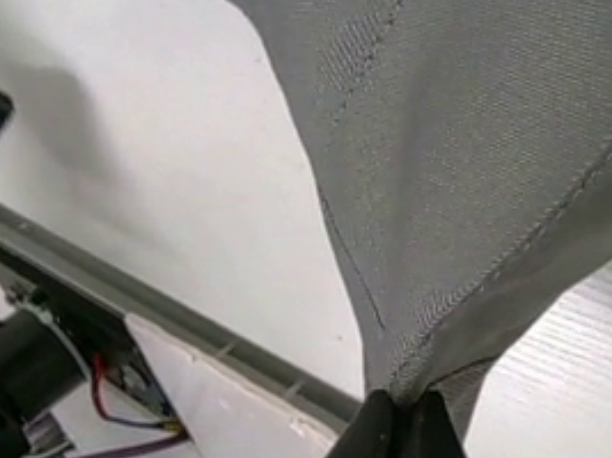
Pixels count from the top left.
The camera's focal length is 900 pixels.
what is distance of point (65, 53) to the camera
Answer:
37.3 cm
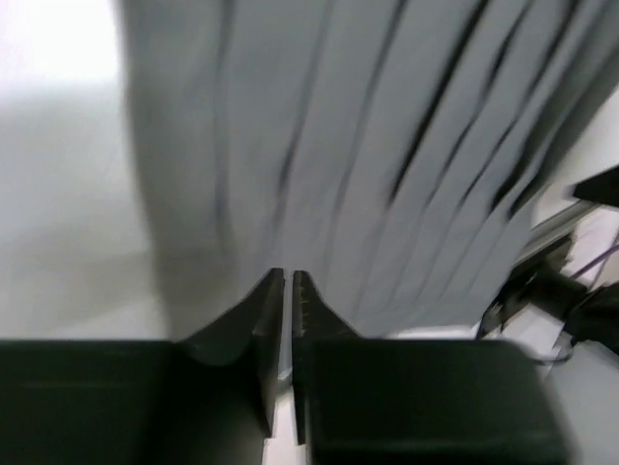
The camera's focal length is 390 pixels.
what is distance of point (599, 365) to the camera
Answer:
79.5 cm
